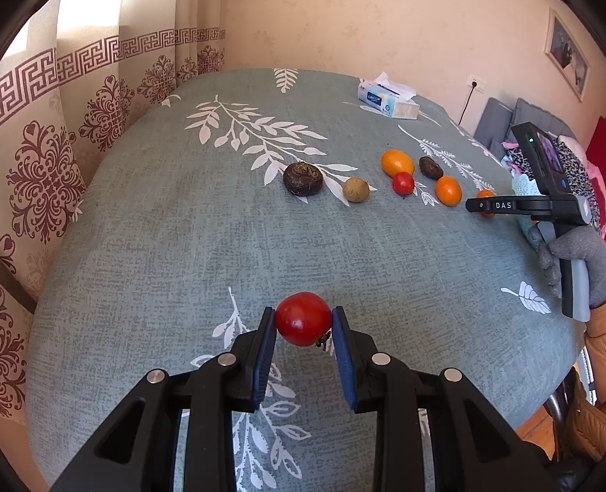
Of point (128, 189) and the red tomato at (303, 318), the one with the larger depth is point (128, 189).
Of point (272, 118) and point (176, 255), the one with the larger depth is point (272, 118).
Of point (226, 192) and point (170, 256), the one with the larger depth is point (226, 192).
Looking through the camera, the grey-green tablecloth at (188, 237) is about 184 mm away.
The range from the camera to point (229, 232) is 192 mm.
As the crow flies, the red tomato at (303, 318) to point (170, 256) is 122 mm.
